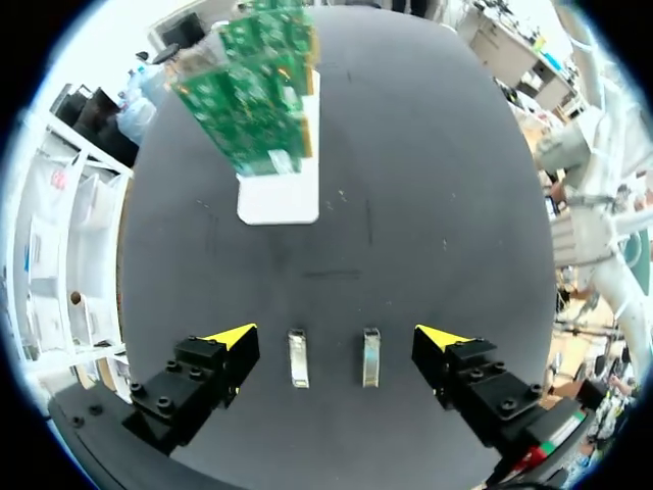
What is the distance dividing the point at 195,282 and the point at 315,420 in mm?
200

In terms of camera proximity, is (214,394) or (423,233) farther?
(423,233)

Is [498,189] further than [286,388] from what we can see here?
Yes

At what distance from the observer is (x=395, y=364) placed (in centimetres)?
19.2

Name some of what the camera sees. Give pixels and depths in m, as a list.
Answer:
- silver network port [278, 160]: 0.152 m

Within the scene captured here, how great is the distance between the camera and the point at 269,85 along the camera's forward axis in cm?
7.9

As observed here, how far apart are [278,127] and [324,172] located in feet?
0.349

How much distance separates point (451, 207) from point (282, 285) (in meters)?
0.202

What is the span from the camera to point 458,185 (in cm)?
22.1

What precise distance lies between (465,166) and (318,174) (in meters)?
0.188

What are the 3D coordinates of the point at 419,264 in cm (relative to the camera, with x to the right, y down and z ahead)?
(8.6, 1.6, 20.7)

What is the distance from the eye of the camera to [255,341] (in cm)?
10.1

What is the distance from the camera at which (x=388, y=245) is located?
209 millimetres

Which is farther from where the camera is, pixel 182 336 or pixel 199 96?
pixel 182 336

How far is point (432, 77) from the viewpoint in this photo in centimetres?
24.8

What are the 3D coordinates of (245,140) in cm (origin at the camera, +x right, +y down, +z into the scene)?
(-6.0, -7.3, 12.1)

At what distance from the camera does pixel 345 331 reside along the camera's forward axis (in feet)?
0.643

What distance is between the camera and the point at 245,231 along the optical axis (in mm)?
206
